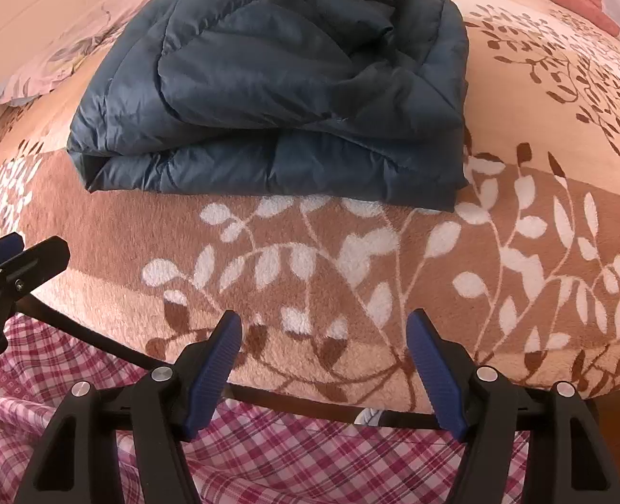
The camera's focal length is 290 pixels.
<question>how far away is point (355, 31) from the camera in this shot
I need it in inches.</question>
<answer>4.7</answer>
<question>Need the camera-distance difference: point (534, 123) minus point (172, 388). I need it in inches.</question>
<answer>4.8</answer>
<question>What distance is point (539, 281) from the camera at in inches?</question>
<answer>5.8</answer>
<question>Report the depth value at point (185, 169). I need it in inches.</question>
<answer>6.6</answer>
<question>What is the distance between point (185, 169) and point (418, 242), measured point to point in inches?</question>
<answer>5.9</answer>
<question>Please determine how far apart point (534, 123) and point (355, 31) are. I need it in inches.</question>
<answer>7.6</answer>
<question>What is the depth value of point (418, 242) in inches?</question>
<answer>6.6</answer>
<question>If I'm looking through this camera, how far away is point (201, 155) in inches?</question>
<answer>6.4</answer>
